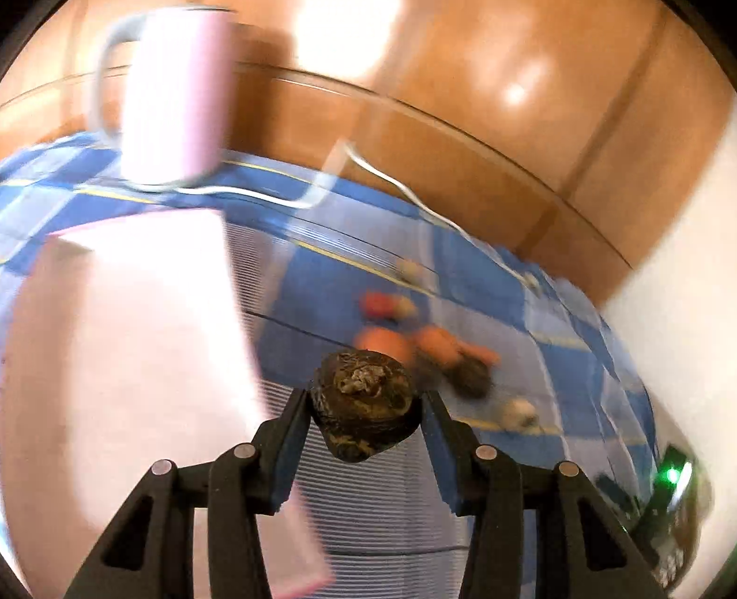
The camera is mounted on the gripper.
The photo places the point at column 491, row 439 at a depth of 22.1 cm.
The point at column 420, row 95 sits 36.9 cm from the camera.
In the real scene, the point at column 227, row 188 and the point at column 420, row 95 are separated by 32.1 cm, point to point.
